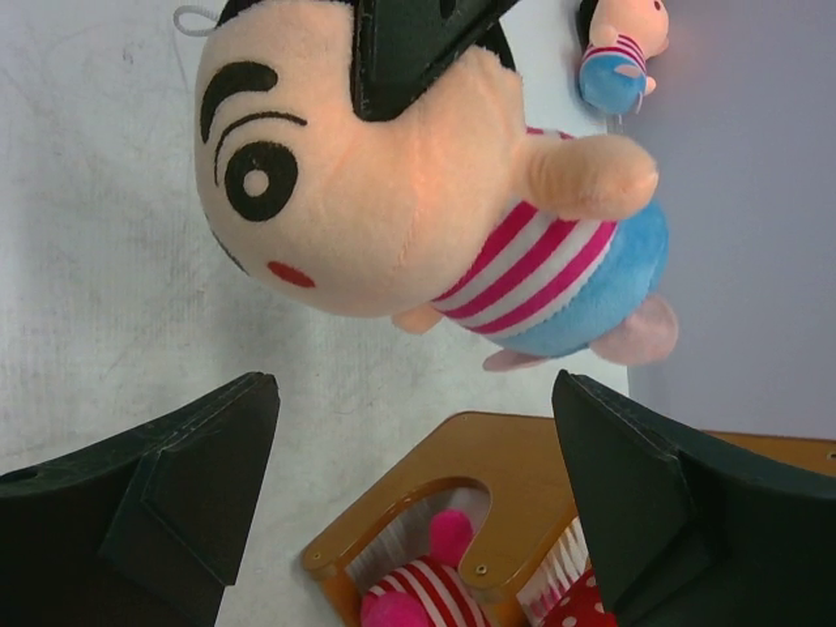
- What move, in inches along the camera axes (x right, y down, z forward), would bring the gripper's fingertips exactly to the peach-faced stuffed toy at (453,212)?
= 0.5, -1.8, -0.3
